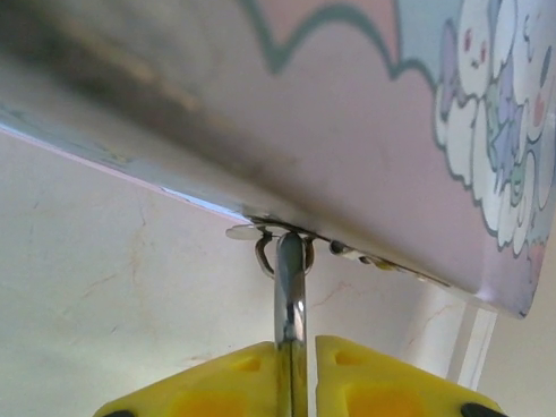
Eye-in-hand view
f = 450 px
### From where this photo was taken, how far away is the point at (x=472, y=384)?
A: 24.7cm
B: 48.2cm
B

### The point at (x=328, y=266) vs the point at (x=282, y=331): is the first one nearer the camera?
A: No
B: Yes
A

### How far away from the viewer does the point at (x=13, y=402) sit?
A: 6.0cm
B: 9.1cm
B

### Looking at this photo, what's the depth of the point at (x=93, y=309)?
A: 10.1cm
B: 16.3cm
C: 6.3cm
A

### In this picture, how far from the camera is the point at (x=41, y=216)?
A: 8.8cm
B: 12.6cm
A

